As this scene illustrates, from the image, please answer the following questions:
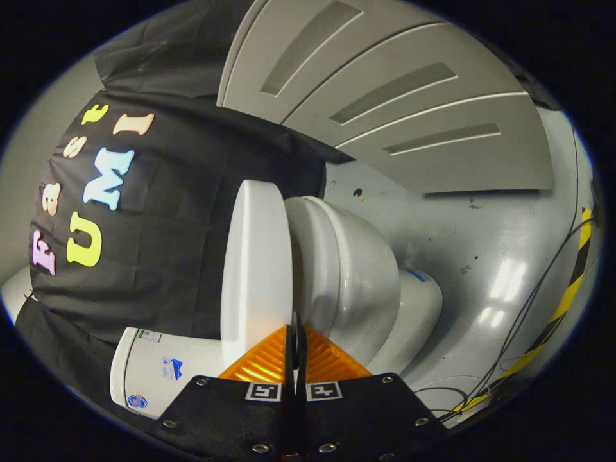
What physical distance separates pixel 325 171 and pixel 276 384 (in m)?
1.316

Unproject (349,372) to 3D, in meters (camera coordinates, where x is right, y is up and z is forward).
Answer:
(0.022, -0.082, 0.080)

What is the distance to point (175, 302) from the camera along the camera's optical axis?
0.902 meters

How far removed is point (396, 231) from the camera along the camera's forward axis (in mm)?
686

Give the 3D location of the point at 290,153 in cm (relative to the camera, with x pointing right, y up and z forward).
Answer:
(-9.6, 53.0, 114.3)

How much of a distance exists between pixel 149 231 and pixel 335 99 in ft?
3.474

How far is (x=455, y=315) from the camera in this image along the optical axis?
1.315 feet

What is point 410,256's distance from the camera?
0.605 metres

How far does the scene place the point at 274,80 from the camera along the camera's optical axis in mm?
197

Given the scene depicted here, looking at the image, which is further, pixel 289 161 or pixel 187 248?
pixel 289 161

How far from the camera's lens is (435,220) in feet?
1.829

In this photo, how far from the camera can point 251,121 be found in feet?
3.025

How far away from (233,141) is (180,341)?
3.614 ft

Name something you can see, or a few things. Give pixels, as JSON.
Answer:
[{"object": "toilet lid", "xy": [257, 264]}, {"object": "toilet bowl", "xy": [357, 282]}]

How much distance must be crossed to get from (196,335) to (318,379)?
50.19 inches

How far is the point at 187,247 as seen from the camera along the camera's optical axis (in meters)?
0.935

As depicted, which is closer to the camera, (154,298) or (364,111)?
(364,111)
